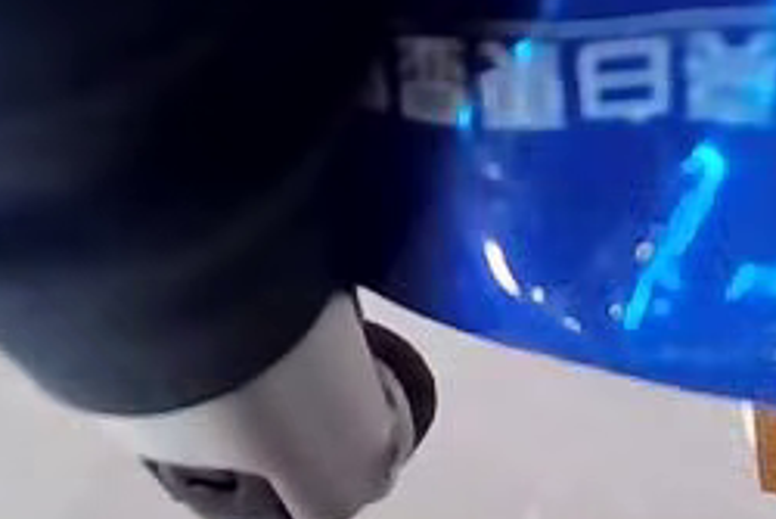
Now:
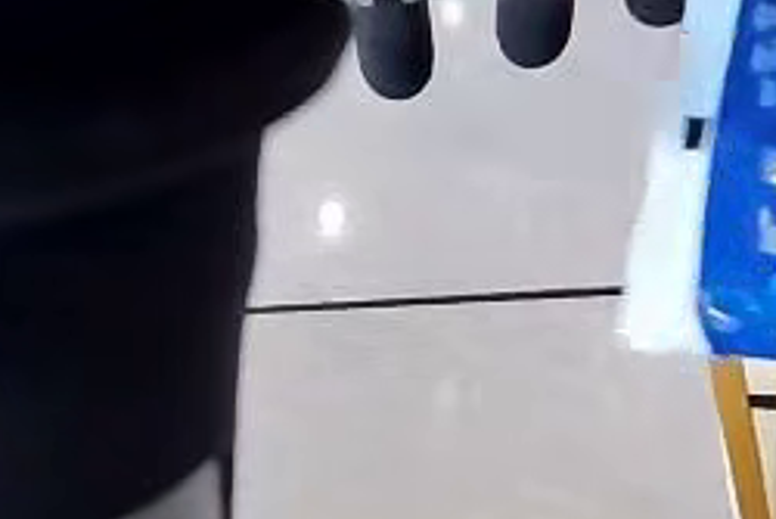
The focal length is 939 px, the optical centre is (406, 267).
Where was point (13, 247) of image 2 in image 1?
on the gripper
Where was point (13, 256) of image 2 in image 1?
on the gripper
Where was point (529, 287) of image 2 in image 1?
hidden
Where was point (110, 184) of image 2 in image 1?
on the gripper
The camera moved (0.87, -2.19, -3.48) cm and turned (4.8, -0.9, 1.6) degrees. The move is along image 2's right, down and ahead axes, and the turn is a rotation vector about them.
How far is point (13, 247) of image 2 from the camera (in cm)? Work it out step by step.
Match in image 1: it moves with the camera, so can't triangulate
Depth ~ 6.6 cm
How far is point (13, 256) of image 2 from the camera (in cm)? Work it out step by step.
Match in image 1: it moves with the camera, so can't triangulate
Depth ~ 6.6 cm
